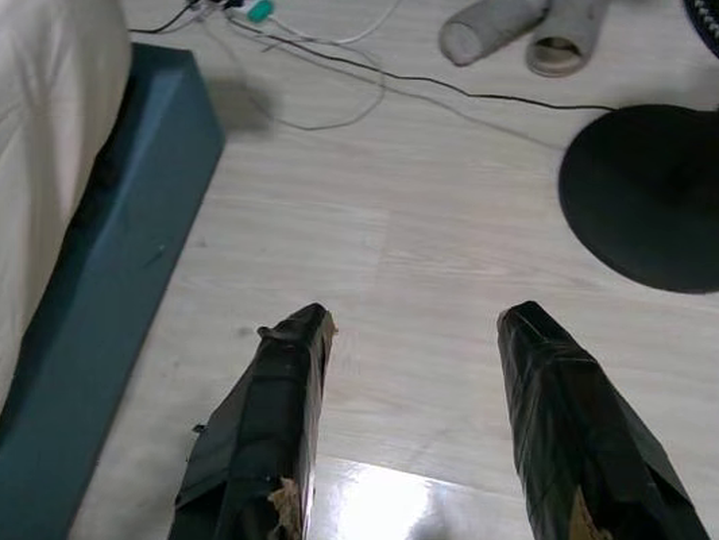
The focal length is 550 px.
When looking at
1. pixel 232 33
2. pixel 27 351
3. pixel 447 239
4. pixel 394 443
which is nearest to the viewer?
pixel 27 351

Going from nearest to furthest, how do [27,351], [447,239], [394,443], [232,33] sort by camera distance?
1. [27,351]
2. [394,443]
3. [447,239]
4. [232,33]

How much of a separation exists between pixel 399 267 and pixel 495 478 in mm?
319

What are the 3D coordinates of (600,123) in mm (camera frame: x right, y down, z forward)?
(395, -239, 875)

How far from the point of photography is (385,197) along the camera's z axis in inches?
34.50

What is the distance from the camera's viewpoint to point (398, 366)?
0.75m

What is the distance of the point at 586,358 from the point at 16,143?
1.807ft

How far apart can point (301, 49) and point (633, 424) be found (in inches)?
42.17

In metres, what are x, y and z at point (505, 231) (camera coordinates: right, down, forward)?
(0.225, -0.060, 0.832)

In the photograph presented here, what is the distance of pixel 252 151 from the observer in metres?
0.94

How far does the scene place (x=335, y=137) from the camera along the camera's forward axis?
0.94m

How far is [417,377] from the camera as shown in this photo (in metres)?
0.74

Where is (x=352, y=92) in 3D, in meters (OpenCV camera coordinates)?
(-0.011, -0.322, 0.976)

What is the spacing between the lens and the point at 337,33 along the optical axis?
1045 mm

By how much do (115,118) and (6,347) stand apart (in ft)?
0.96

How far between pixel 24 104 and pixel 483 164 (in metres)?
0.65

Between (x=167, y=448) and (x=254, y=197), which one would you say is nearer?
(x=167, y=448)

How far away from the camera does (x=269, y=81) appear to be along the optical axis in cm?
100.4

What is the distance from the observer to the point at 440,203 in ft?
2.83

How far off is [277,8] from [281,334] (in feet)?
3.77

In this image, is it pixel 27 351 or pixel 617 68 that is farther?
pixel 617 68

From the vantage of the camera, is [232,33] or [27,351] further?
[232,33]

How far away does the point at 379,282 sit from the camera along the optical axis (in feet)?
2.67
